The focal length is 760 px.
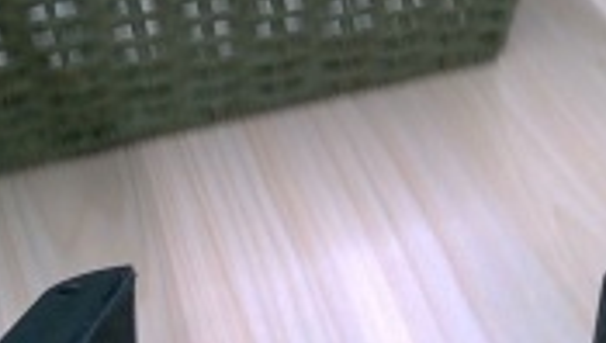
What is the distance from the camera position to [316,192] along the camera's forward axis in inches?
11.83

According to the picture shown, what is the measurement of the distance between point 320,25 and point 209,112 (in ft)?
0.188

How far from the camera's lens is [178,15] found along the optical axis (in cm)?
27.7

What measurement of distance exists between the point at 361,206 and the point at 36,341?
227mm

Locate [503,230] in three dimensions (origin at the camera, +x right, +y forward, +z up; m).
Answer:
(0.077, 0.290, -0.023)

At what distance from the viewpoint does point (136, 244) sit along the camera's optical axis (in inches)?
11.11

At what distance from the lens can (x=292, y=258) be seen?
0.279 metres

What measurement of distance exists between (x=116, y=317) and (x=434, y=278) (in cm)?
20.1

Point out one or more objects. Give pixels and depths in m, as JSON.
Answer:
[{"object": "basket wall", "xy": [81, 5], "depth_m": 0.260}]

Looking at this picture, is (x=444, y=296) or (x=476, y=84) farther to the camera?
(x=476, y=84)

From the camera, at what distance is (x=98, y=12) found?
26.4 cm

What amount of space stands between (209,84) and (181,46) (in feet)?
0.075

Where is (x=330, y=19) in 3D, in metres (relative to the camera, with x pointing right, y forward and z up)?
(0.011, 0.303, 0.058)

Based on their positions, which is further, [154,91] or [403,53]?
[403,53]

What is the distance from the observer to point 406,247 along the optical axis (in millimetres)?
283

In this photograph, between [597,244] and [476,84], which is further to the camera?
[476,84]

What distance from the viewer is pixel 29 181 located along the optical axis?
11.89 inches

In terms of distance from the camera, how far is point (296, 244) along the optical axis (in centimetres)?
28.3
